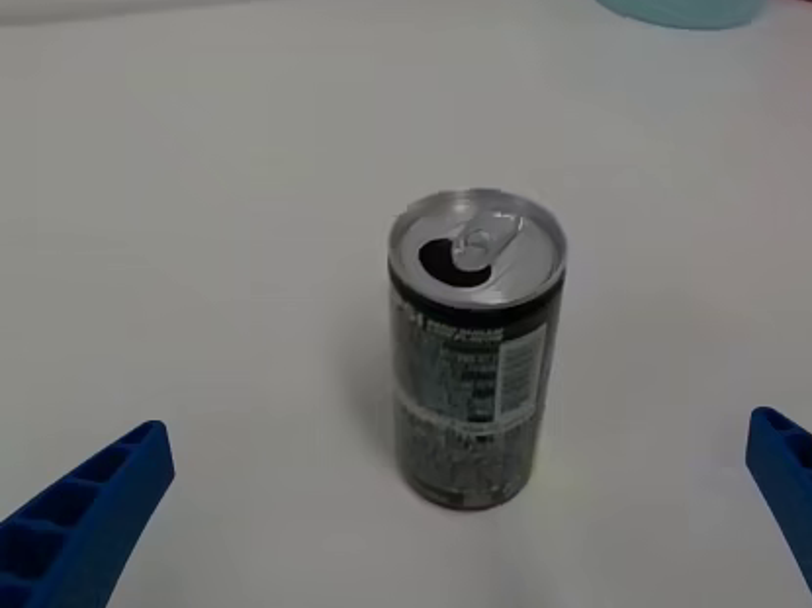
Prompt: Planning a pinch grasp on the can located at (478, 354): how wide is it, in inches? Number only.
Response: 1.9

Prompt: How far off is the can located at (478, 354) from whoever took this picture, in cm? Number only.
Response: 21.8

